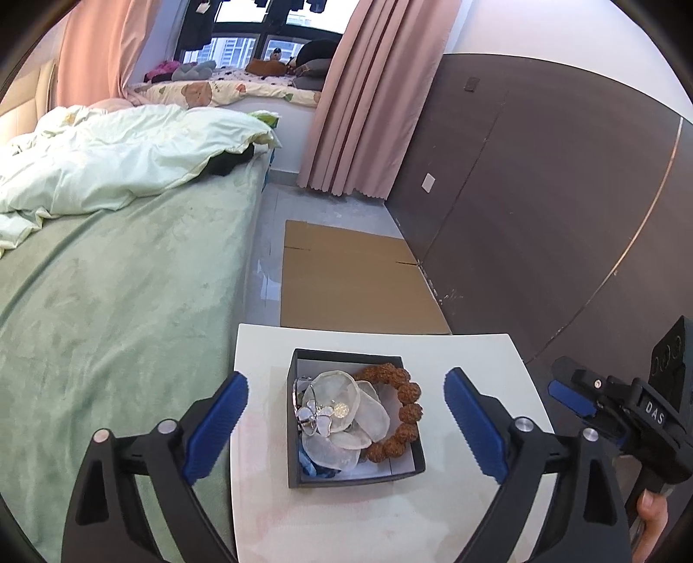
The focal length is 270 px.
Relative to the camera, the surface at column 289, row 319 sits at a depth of 89.7 centimetres.
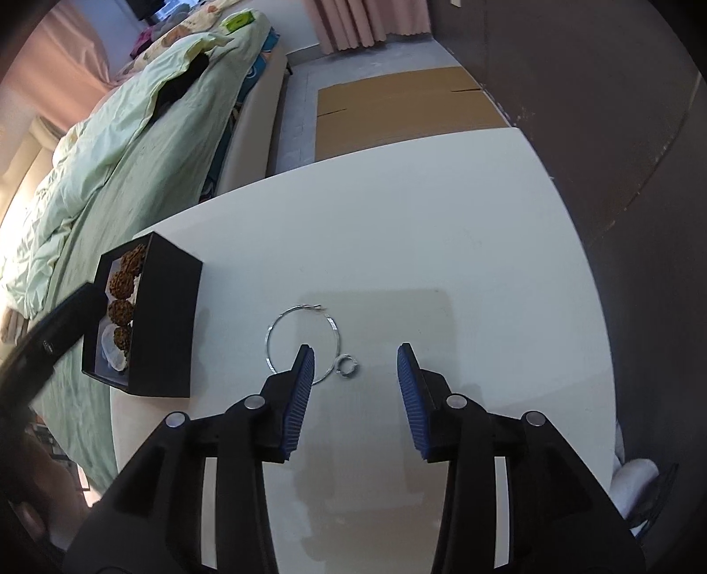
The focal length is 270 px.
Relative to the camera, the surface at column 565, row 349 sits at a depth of 11.8 centimetres.
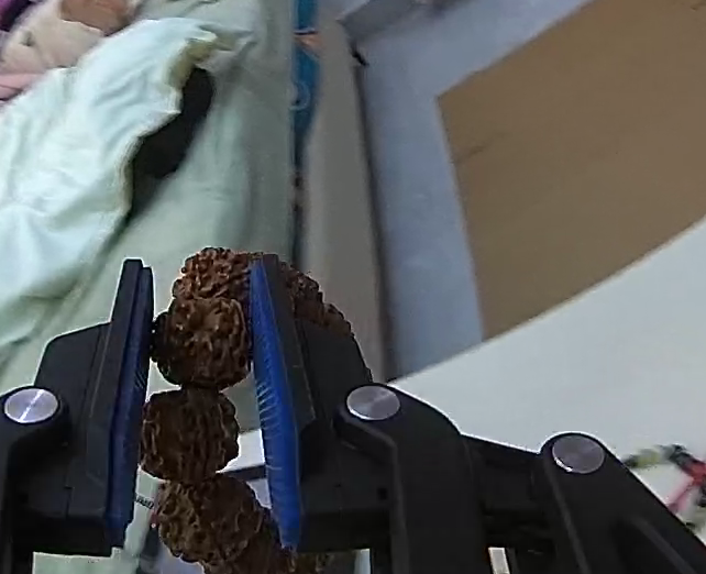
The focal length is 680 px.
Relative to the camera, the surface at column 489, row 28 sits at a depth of 147.2 centimetres.
